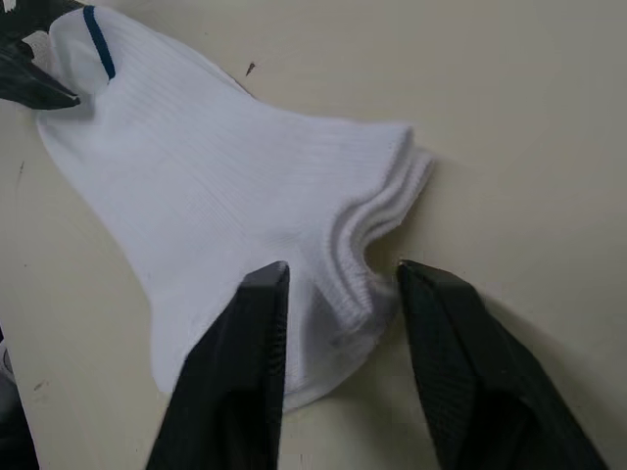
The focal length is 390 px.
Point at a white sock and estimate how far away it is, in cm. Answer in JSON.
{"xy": [212, 183], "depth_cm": 15.2}
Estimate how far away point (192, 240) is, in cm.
14.6
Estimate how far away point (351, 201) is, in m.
0.10
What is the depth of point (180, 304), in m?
0.14
